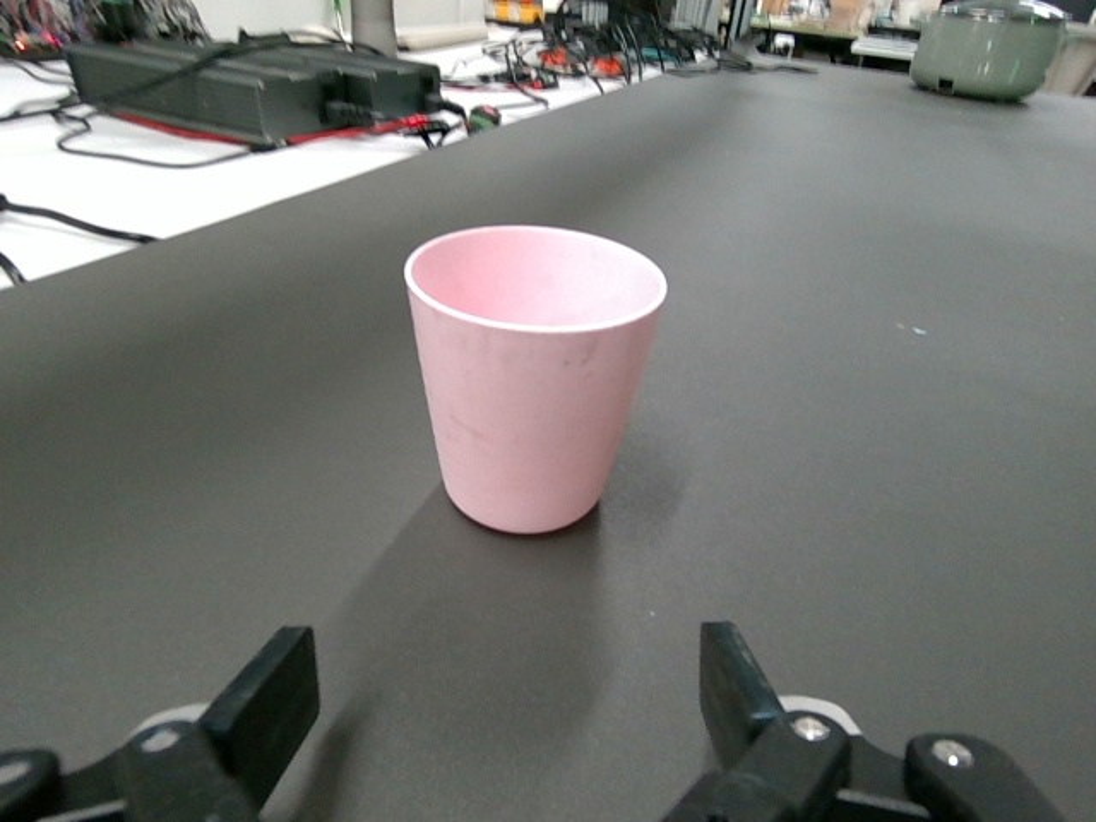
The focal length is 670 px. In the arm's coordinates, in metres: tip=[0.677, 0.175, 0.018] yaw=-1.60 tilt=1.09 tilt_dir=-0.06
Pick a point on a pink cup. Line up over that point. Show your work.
Pink cup: pixel (545, 410)
Spot straight below the gripper: (511, 696)
Error right in the picture ≈ 0.006 m
Error up in the picture ≈ 0.049 m
Picture right, in the arm's axes = (cos(yaw), sin(yaw)) = (cos(-1.60), sin(-1.60)) = (-0.029, -1.000)
Picture up, in the arm's axes = (-sin(yaw), cos(yaw)) = (1.000, -0.029)
Move = error right × picture right + error up × picture up = 0.006 × (-0.029, -1.000) + 0.049 × (1.000, -0.029) = (0.049, -0.007) m
Target = tip + move = (0.677, 0.175) + (0.049, -0.007) = (0.726, 0.168) m
Length of the move = √(0.049² + (-0.007)²) = 0.049 m
Lined up to begin with (within 0.02 m)? 0.049 ≥ 0.02, so no
